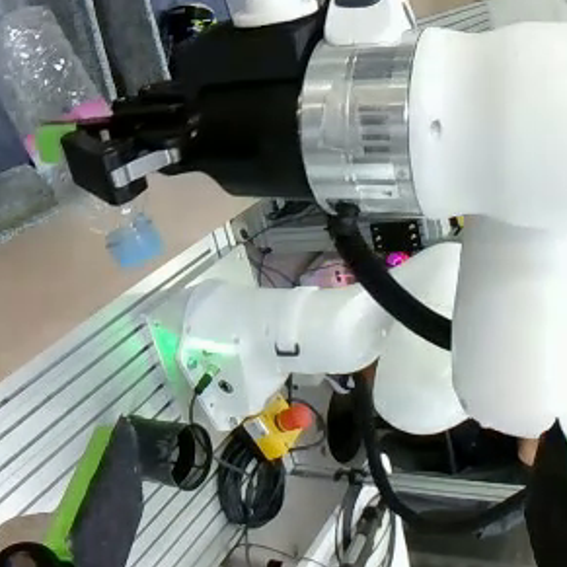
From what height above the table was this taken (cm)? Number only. 48.2
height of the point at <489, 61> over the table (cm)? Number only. 41.7
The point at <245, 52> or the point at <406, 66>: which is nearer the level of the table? point at <245, 52>
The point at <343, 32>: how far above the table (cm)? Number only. 35.2
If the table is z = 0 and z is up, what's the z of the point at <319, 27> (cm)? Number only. 33.9
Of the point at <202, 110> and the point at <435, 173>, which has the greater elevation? point at <435, 173>
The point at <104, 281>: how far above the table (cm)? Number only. 0.0
